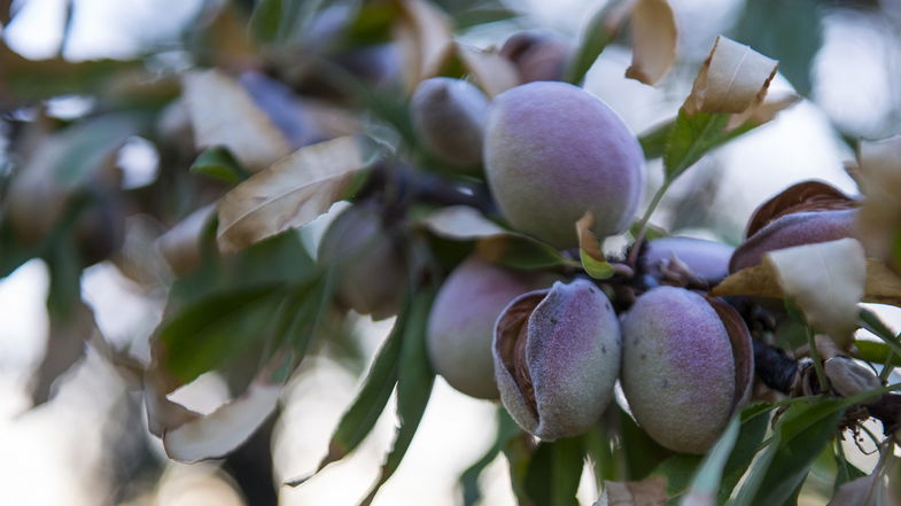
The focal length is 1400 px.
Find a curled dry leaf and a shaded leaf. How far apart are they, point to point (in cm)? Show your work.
Curled dry leaf: pixel (287, 193), depth ≈ 32.0 cm
Shaded leaf: pixel (369, 398), depth ≈ 34.0 cm
Gap in the image plane ≈ 5.2 cm
Depth gap = 34.0 − 32.0 = 2.0 cm
Distance = √(gap in the image plane² + depth gap²) = √(5.2² + 2.0²) = 5.6 cm
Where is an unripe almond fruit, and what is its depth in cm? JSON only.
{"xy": [561, 162], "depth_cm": 31.2}
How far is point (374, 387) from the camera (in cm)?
34.2
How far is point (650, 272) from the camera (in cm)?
32.2
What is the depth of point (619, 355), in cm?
30.1
